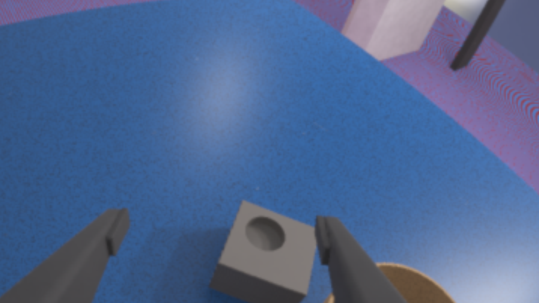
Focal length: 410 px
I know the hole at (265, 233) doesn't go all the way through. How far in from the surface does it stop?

Around 0.9 cm.

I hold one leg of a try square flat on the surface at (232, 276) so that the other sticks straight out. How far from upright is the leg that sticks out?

Around 89°.

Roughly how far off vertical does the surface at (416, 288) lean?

Around 2°.

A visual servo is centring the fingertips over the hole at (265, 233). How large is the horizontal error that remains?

Around 10.3 cm.

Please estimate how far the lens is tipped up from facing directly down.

Around 50°.

